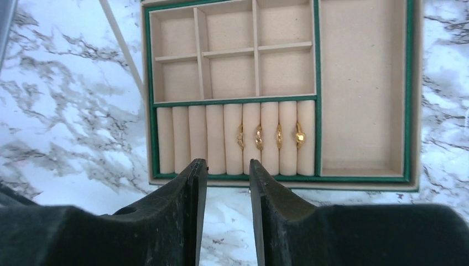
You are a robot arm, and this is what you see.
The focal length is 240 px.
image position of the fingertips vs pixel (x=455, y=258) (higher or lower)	Higher.
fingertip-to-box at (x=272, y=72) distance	10.4 cm.
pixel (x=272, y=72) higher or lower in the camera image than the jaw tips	Higher.
